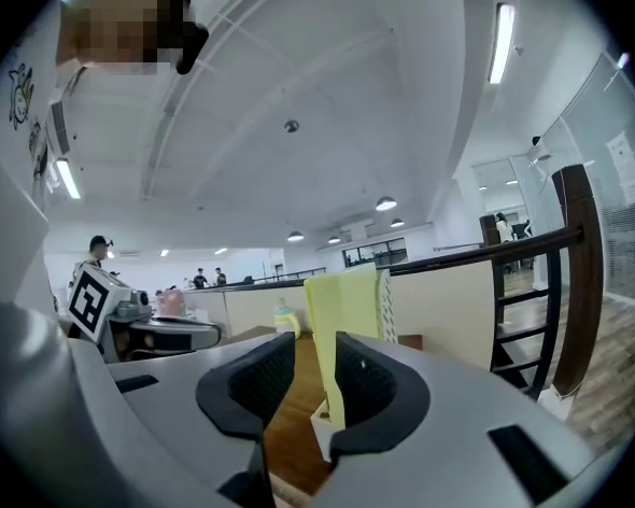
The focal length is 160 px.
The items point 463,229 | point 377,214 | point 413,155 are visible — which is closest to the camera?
point 463,229

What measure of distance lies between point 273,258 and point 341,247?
2623mm

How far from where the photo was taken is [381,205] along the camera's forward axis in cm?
354.1

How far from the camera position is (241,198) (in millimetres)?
4021

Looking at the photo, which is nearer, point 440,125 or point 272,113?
point 440,125

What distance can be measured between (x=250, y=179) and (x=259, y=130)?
1.325m

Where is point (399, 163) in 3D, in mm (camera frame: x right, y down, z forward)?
(1992, -2194, 3390)

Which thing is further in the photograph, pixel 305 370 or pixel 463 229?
pixel 463 229

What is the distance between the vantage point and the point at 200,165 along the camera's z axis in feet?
8.477

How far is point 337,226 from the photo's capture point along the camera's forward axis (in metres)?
6.232

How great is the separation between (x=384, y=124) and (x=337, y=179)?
1739mm

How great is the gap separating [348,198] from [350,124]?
2576mm

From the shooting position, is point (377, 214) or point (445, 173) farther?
point (377, 214)

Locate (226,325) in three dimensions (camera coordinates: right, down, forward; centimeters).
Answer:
(-86.2, 68.3, 134.6)

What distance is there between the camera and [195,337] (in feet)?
0.470

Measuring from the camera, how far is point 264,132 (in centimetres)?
230.4

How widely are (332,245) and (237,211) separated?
3.622 m

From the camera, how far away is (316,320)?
0.163 m

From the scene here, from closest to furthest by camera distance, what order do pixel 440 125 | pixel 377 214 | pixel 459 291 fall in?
pixel 459 291 → pixel 440 125 → pixel 377 214

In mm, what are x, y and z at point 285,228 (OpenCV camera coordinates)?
(-1164, -933, 5853)

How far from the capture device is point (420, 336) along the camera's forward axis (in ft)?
1.732

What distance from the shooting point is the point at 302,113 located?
2065mm

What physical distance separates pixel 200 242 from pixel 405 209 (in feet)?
22.773
